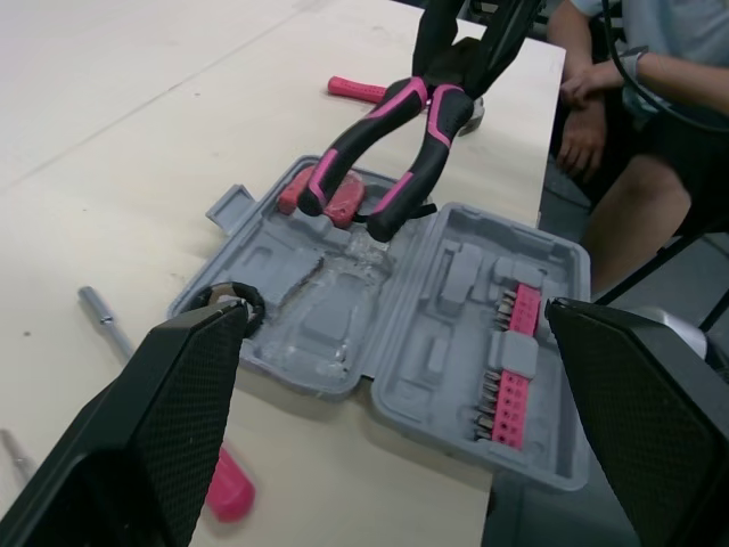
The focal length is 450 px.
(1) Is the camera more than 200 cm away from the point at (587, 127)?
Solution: No
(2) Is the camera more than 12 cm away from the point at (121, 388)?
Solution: No
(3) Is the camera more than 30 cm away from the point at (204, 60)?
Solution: Yes
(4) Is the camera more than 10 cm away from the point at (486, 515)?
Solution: Yes
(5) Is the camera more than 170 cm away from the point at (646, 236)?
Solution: No
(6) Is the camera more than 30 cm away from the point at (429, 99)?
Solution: No
